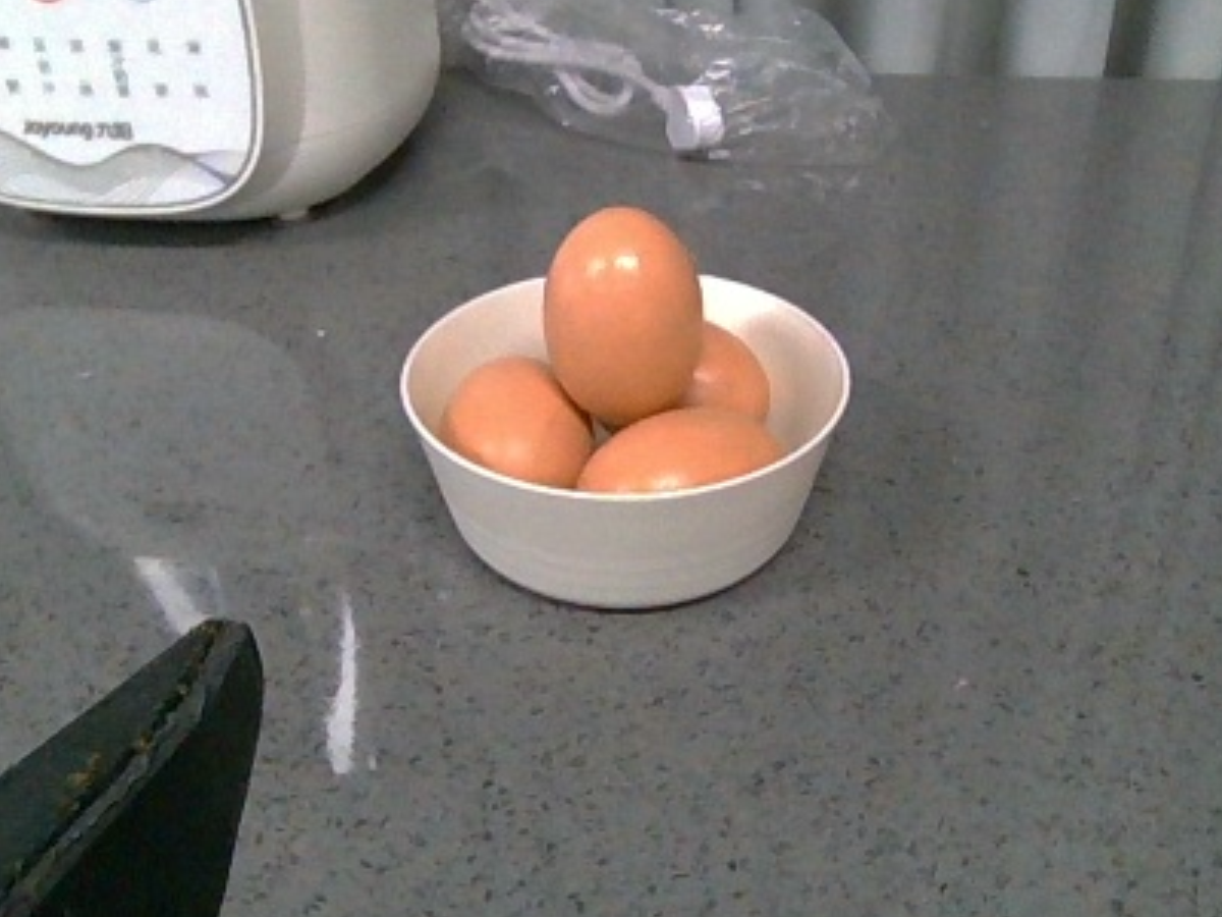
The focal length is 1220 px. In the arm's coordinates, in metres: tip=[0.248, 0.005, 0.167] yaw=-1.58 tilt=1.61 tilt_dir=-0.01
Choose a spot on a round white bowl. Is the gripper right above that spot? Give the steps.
Round white bowl: at (624, 521)
Going straight down, the gripper lands: below the picture
Gap right in the picture ≈ -0.013 m
Gap up in the picture ≈ 0.157 m
Picture right, in the arm's axes = (cos(yaw), sin(yaw)) = (cos(-1.58), sin(-1.58)) = (-0.009, -1.000)
Picture up, in the arm's axes = (-sin(yaw), cos(yaw)) = (1.000, -0.009)
Move = gap right × picture right + gap up × picture up = -0.013 × (-0.009, -1.000) + 0.157 × (1.000, -0.009) = (0.157, 0.012) m
Target = tip + move = (0.248, 0.005) + (0.157, 0.012) = (0.405, 0.017) m
Distance to move = √(0.157² + 0.012²) = 0.157 m
Lined up (within 0.02 m)? 0.157 ≥ 0.02, so no
